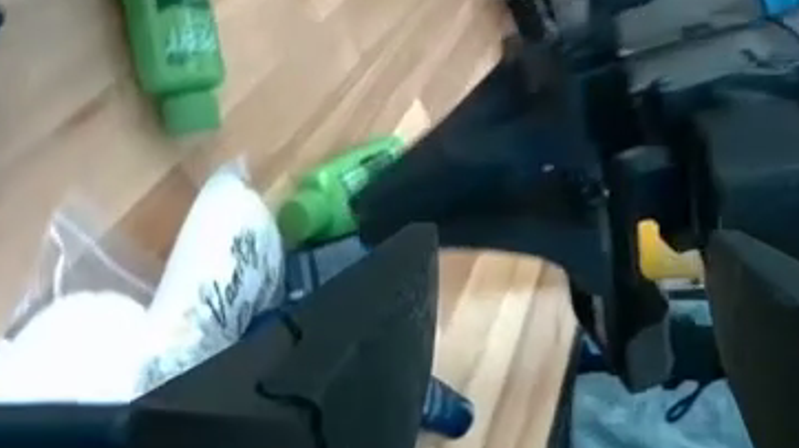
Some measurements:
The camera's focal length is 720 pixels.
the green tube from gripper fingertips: 0.26 metres
